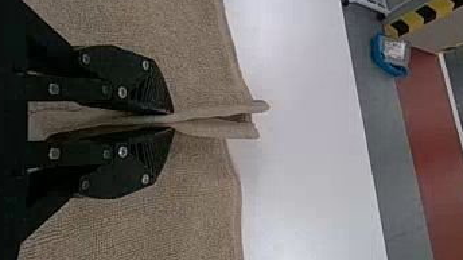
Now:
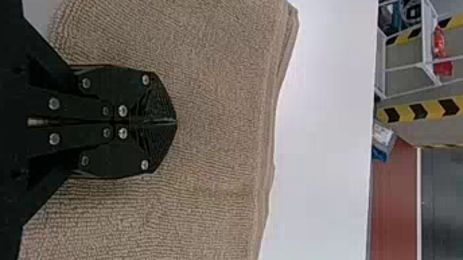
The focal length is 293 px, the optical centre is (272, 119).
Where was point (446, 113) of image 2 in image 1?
[456, 6]
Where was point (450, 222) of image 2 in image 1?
out of view
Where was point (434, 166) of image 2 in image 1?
[461, 67]
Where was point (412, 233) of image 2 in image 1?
[454, 138]
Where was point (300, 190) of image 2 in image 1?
[277, 74]
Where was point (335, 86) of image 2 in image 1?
out of view
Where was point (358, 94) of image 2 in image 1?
out of view
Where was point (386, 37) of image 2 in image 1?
out of view
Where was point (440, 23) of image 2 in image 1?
out of view
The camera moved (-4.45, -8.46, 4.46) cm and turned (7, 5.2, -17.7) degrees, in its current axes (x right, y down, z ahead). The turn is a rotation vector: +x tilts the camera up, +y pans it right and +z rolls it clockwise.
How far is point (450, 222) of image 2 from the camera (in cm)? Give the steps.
In image 1: out of view, so can't triangulate
Estimated depth: about 323.4 cm
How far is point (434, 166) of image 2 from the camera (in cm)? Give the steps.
In image 1: (461, 67)
Lens distortion: small
With the camera's turn undone = (461, 67) rotated by (-7, -5.2, 17.7) degrees = (426, 157)
Shift in y = 157 - 166 = -9 px, too small to triangulate
Estimated depth: about 307.6 cm
